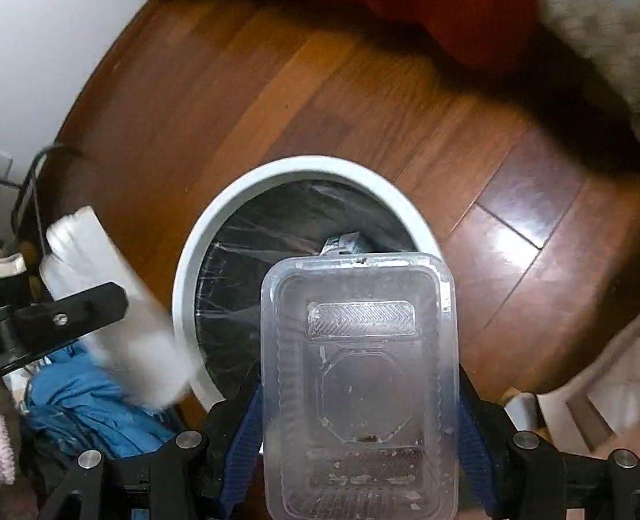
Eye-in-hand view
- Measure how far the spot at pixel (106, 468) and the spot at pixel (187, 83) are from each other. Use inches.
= 36
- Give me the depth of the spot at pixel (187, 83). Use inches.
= 31
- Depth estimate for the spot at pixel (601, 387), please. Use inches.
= 8
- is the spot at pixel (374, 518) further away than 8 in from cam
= no
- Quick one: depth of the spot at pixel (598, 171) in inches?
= 15
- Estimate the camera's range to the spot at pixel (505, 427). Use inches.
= 3
